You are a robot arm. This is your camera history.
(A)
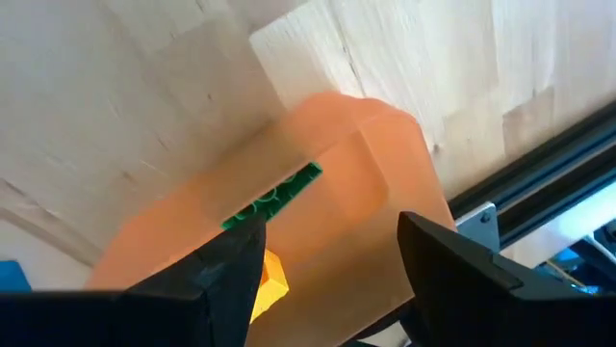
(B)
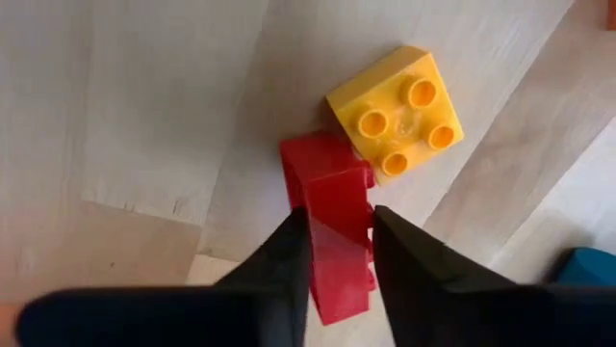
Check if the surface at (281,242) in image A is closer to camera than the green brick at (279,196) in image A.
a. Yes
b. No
b
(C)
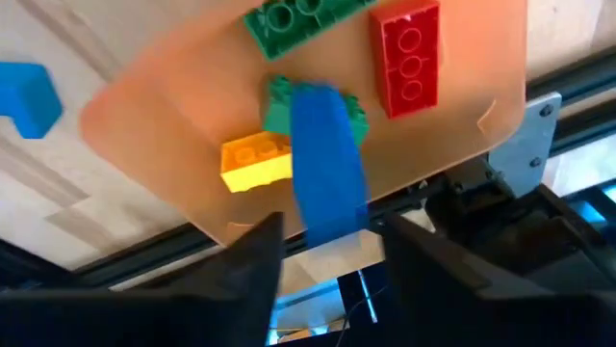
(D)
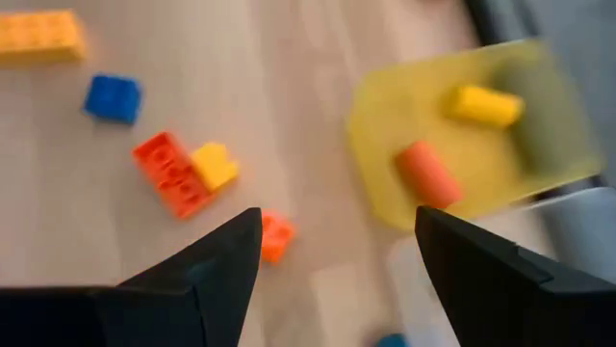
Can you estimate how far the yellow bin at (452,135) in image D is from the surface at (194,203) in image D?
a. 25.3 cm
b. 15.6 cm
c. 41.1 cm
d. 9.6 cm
a
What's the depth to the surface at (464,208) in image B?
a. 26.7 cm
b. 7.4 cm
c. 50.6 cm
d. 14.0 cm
d
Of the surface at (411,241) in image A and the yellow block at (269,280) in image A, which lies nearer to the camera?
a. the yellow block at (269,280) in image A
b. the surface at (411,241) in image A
b
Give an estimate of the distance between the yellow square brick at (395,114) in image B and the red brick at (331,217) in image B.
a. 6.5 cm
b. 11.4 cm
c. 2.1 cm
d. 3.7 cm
d
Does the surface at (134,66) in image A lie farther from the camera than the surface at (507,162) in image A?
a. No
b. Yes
a
